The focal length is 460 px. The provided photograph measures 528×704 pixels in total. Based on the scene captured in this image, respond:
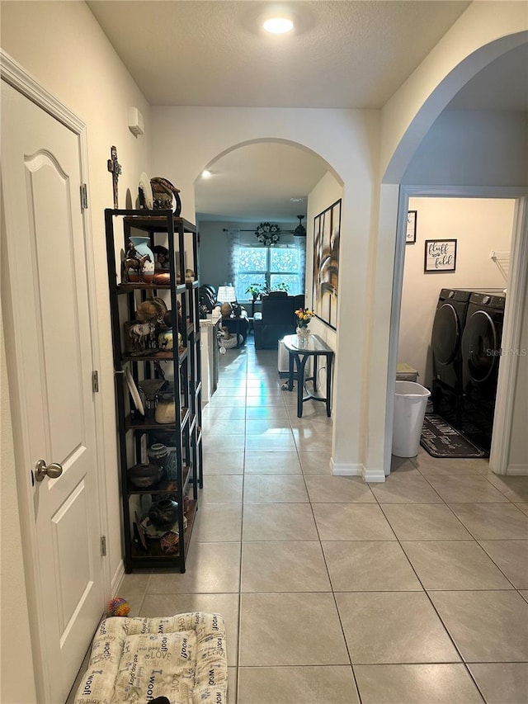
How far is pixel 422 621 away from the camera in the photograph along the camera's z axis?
1.99m

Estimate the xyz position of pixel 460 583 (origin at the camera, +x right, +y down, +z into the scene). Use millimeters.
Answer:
(959, 1126, 2236)

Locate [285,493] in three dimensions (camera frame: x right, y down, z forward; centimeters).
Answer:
(14, 96, 311)

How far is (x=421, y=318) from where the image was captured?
4.83 metres

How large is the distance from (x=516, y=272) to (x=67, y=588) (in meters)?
3.26

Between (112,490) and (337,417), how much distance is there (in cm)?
172

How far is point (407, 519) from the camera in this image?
2.80 meters

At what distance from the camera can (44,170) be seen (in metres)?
1.42

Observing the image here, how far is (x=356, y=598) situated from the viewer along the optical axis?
2.12 m

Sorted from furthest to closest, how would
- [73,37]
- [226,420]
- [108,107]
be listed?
[226,420] → [108,107] → [73,37]

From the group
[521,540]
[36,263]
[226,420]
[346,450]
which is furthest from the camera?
[226,420]

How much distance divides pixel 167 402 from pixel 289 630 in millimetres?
1154

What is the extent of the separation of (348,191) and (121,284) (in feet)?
5.61

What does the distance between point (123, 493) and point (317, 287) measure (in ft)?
13.1

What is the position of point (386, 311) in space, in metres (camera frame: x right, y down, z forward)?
(0.83, -0.27, 3.11)

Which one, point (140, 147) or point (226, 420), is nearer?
point (140, 147)

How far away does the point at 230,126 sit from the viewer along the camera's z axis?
2891mm

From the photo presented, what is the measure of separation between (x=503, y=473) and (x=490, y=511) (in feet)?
2.11

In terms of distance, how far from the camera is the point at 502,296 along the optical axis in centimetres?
373

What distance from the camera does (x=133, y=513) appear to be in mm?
2441

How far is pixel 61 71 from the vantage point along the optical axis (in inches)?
60.7

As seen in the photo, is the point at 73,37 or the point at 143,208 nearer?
the point at 73,37

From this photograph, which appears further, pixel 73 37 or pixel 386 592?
pixel 386 592
